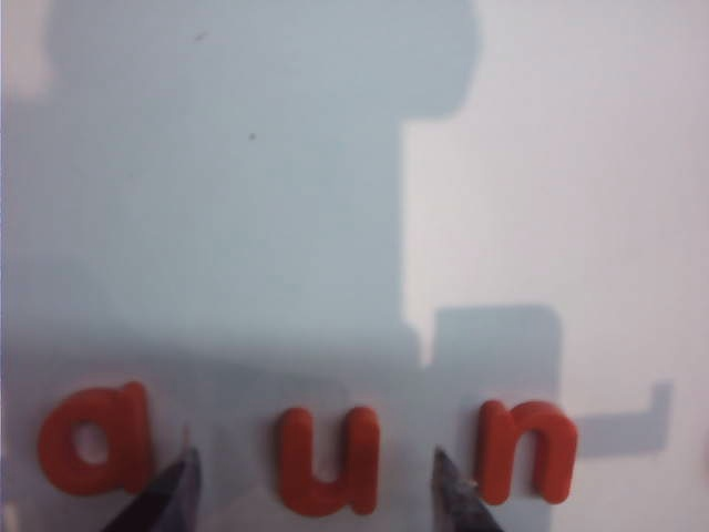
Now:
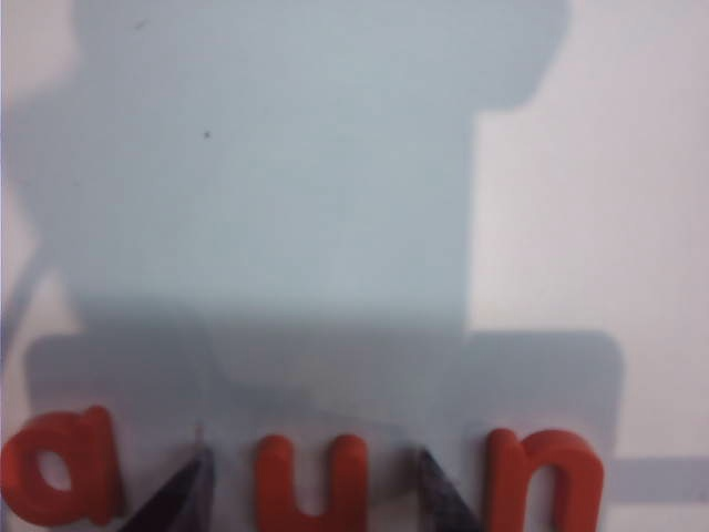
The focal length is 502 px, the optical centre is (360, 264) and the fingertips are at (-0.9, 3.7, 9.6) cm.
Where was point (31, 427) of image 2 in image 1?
[71, 401]
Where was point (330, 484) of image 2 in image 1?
[346, 454]
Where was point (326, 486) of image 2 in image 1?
[342, 455]
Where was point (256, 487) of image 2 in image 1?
[280, 455]
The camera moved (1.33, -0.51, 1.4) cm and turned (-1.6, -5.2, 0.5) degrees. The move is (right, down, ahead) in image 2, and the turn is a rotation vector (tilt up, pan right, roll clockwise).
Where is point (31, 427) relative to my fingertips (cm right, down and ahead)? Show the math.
Match in image 1: (71, 401)
Lens distortion: small
Without the rotation = (71, 401) rotated by (1.6, 5.2, -0.5) degrees = (132, 382)
Parallax in x = 132 - 31 = 101 px
Pixels from centre = 132 - 360 = -228 px
Depth = (focal length × move right - pixels from centre × move ahead) / parallax = (502 × 1.33 - (-228) × 1.4) / 101 = (667.66 - (-319.2)) / 101 = 986.86 / 101 = 9.8 cm
Right of the camera = (x - centre x) × depth / focal length = (31 - 360) × 9.8 / 502 = -6.4 cm
Down from the camera = (y - centre y) × depth / focal length = (427 - 264) × 9.8 / 502 = 3.2 cm
Offset = (right, down, depth) - fingertips = (-6.4, 3.2, 9.8) - (-0.9, 3.7, 9.6) = (-5.5, -0.5, 0.2) cm
Would closing now pinch that exact spot? no
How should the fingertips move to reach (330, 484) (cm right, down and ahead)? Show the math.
Match in image 1: (346, 454)
Lens distortion: small
Without the rotation = (346, 454) rotated by (1.6, 5.2, -0.5) degrees = (393, 438)
Parallax in x = 393 - 330 = 63 px
Pixels from centre = 393 - 360 = 33 px
Depth = (focal length × move right - pixels from centre × move ahead) / parallax = (502 × 1.33 - 33 × 1.4) / 63 = (667.66 - 46.2) / 63 = 621.46 / 63 = 9.9 cm
Right of the camera = (x - centre x) × depth / focal length = (330 - 360) × 9.9 / 502 = -0.6 cm
Down from the camera = (y - centre y) × depth / focal length = (484 - 264) × 9.9 / 502 = 4.3 cm
Offset = (right, down, depth) - fingertips = (-0.6, 4.3, 9.9) - (-0.9, 3.7, 9.6) = (0.3, 0.6, 0.3) cm
Would closing now pinch that exact spot? yes
